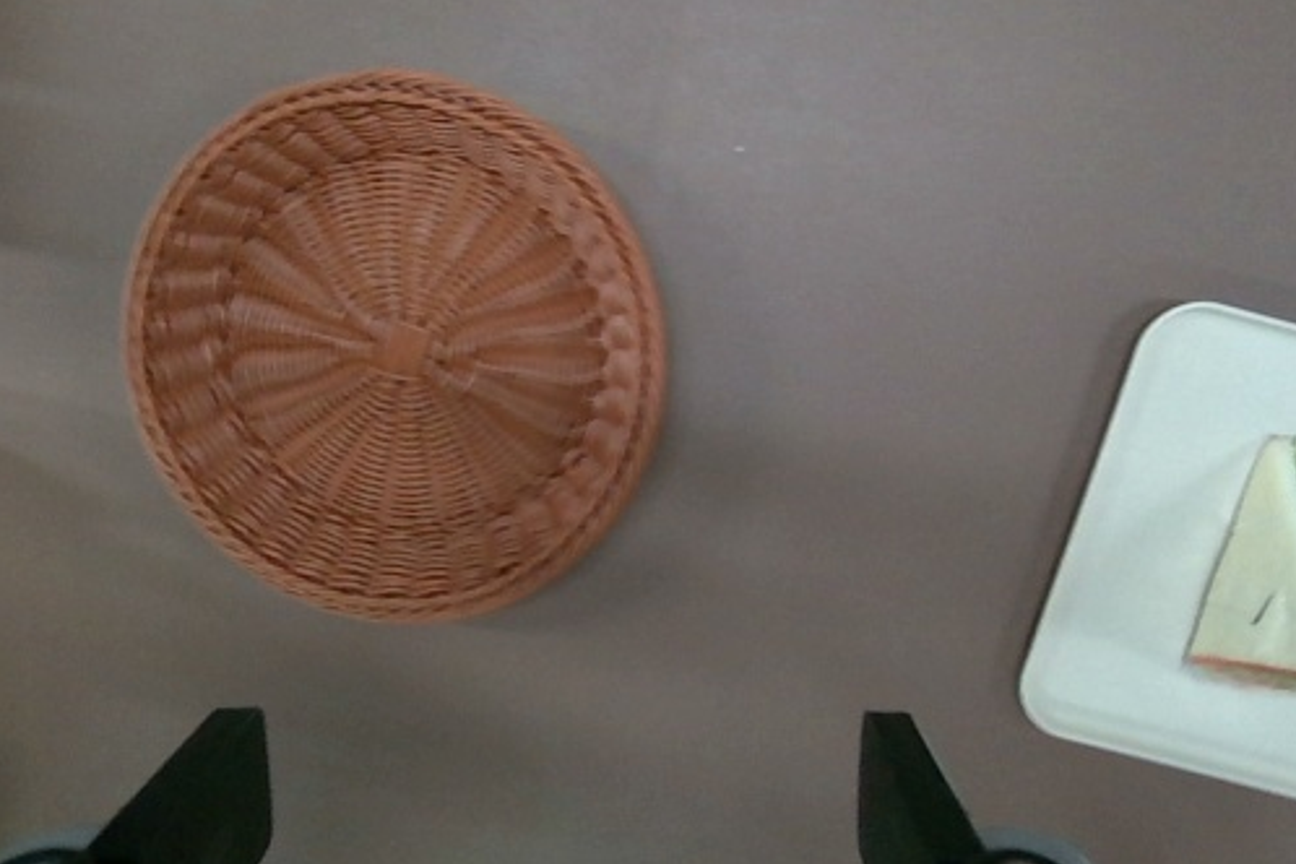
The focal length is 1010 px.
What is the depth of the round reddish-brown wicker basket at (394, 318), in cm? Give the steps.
True size ≈ 29.2 cm
Edges: (396, 71), (396, 620)
Size in the image = 620 - 71 = 549 px
Distance from the camera = focal length · true size / size in the image = 1010 · 29.2 / 549 = 53.7 cm
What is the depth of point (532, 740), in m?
0.63
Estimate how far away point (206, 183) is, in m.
0.53
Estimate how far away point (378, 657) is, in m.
0.62
